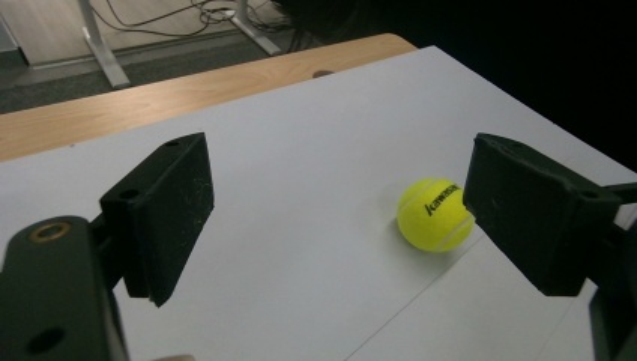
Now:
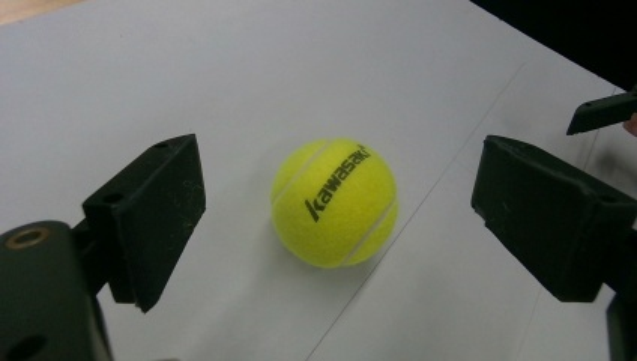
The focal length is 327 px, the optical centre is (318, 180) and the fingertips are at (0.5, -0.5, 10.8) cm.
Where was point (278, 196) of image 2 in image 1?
[407, 203]
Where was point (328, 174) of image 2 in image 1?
[439, 192]
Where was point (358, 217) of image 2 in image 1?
[453, 217]
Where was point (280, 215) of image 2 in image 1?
[406, 214]
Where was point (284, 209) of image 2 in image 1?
[411, 209]
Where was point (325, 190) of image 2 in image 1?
[436, 200]
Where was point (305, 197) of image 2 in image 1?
[425, 203]
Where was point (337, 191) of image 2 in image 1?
[443, 202]
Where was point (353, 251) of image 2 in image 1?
[448, 237]
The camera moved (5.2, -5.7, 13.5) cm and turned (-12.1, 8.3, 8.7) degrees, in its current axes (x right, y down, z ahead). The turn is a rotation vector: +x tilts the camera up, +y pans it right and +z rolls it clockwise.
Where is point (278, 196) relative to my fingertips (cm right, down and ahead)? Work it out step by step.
Same point in image 1: (407, 203)
Lens distortion: small
Corrected for the turn = (407, 203) rotated by (12.1, -8.3, -8.7) degrees = (356, 124)
Parallax in x = 356 - 278 = 78 px
Pixels from centre = 356 - 318 = 38 px
Depth = (focal length * move right - pixels from centre * move ahead) / parallax = (327 * 5.2 - 38 * 13.5) / 78 = (1700.4 - 513) / 78 = 1187.4 / 78 = 15.2 cm
Right of the camera = (x - centre x) * depth / focal length = (278 - 318) * 15.2 / 327 = -1.9 cm
Down from the camera = (y - centre y) * depth / focal length = (196 - 180) * 15.2 / 327 = 0.7 cm
From the fingertips = (right, down, depth) - fingertips = (-1.9, 0.7, 15.2) - (0.5, -0.5, 10.8) = (-2.4, 1.2, 4.4) cm
Between the fingers? no
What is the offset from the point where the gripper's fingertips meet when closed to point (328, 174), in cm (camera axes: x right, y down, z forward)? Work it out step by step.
Same point in image 1: (439, 192)
Lens distortion: small
Corrected for the turn = (439, 192) rotated by (12.1, -8.3, -8.7) degrees = (385, 109)
Parallax in y = 109 - 174 = -65 px
Pixels from centre = 109 - 180 = -71 px
Depth = (focal length * move down - pixels from centre * move ahead) / parallax = (327 * (-5.7) - (-71) * 13.5) / (-65) = (-1863.9 - (-958.5)) / (-65) = -905.4 / (-65) = 13.9 cm
Right of the camera = (x - centre x) * depth / focal length = (328 - 318) * 13.9 / 327 = 0.4 cm
Down from the camera = (y - centre y) * depth / focal length = (174 - 180) * 13.9 / 327 = -0.3 cm
From the fingertips = (right, down, depth) - fingertips = (0.4, -0.3, 13.9) - (0.5, -0.5, 10.8) = (-0.1, 0.2, 3.1) cm
Between the fingers? no
